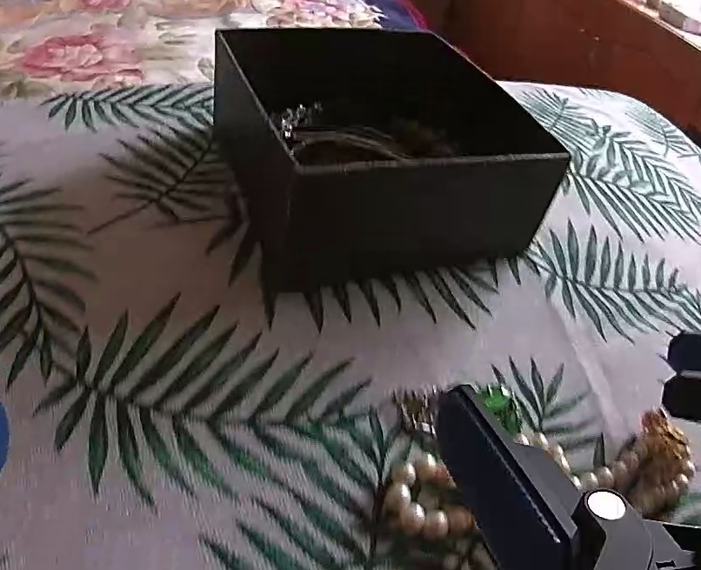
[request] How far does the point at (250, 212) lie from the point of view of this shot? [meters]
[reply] I'd say 0.231 meters.
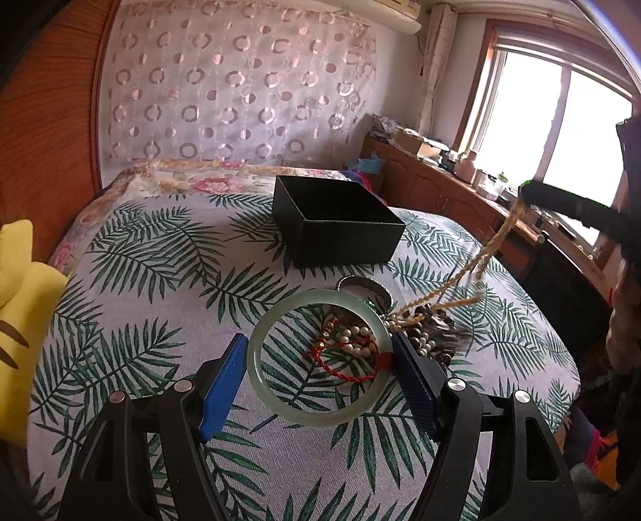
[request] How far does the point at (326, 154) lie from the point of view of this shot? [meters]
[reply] I'd say 2.102 meters.
